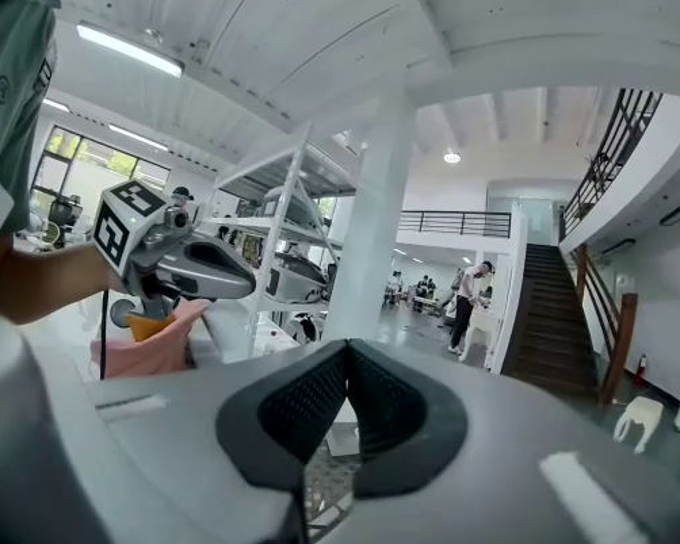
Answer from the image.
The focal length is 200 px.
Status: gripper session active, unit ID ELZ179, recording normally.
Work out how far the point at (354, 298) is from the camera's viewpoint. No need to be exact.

1.1 m

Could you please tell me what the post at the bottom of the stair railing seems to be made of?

Brown wood, it seems

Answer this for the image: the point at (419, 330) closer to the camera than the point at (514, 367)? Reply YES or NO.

NO

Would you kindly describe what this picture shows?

It shows a bright, white-walled workspace seen past a grey gripper with black jaws, with a hand-held device bearing black-and-white markers on the left, metal shelving, a pillar, people in the background and a staircase on the right.

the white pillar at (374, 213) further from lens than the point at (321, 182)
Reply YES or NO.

NO

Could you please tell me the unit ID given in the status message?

The unit ID is ELZ179.

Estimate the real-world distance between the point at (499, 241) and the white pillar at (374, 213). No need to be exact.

6.2 m

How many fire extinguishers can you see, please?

I can see one fire extinguisher, near the wall on the right.

